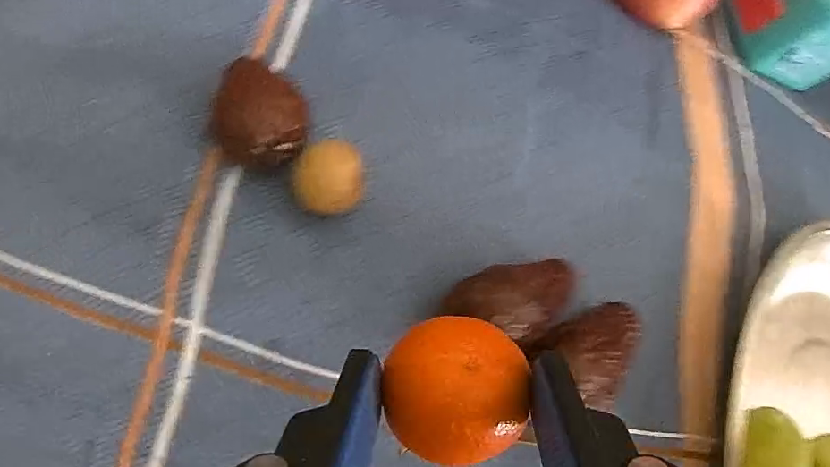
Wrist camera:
Sliding the brown fruit @ (258, 124) straight sideways out of the frame, which way is the longer trip, left or right? -> Right.
Would the teal box @ (798, 29) be in the half of this photo touching the neighbouring image if the neighbour went on the left? -> No.
Splitting the image down the middle and listing items per half, on which half's list, right or left, does the brown fruit @ (258, 124) appear? -> Left.
